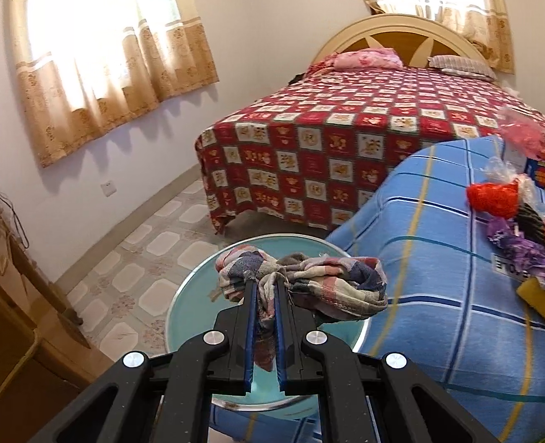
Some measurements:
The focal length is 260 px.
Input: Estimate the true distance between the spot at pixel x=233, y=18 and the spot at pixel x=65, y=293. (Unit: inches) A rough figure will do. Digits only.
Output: 107
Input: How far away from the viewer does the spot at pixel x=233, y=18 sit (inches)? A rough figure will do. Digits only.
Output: 77
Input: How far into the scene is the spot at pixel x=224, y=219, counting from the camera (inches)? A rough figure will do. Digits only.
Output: 51
